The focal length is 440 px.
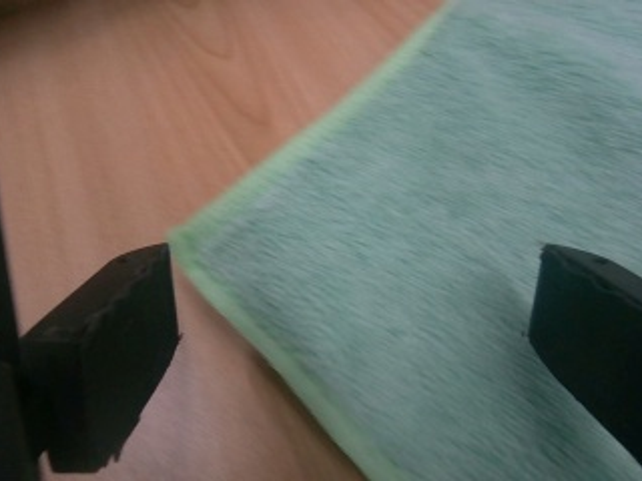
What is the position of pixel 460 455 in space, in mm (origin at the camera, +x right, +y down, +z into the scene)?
(32, 50, 101)

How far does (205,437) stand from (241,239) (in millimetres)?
57

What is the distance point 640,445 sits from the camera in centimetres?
6.5

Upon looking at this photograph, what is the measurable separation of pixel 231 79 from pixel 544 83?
0.361ft

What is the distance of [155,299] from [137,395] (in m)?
0.017

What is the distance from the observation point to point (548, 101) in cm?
13.9

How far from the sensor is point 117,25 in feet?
0.630

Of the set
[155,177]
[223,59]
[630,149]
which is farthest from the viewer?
[223,59]

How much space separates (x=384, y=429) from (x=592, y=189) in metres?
0.088

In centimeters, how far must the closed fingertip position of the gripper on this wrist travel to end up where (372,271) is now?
1.4

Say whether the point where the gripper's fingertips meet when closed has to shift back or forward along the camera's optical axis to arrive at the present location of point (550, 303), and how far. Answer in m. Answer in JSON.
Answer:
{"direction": "back", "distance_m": 0.027}

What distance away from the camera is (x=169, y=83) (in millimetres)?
170

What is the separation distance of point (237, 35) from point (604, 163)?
0.460ft

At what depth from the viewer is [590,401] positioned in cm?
7.5

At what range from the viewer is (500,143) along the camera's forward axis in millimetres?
135

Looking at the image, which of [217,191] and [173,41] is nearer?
[217,191]

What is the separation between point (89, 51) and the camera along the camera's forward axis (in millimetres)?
187

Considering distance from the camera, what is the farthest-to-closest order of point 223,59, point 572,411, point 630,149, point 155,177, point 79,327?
point 223,59 > point 155,177 > point 630,149 > point 572,411 > point 79,327

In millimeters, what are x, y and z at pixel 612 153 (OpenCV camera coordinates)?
(85, -26, 128)

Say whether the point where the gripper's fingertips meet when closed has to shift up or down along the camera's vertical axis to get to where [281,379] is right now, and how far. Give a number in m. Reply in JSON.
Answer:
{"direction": "down", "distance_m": 0.030}

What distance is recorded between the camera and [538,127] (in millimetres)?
136

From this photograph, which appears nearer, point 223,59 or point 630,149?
point 630,149

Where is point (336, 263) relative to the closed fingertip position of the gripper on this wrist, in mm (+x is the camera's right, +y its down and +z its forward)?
(-3, 0, 14)

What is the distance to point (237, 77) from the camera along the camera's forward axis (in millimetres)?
166

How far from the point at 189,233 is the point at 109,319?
7.5 centimetres

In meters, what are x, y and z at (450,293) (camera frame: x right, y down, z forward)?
(0.035, 0.014, 0.118)

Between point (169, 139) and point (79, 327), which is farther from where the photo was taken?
point (169, 139)
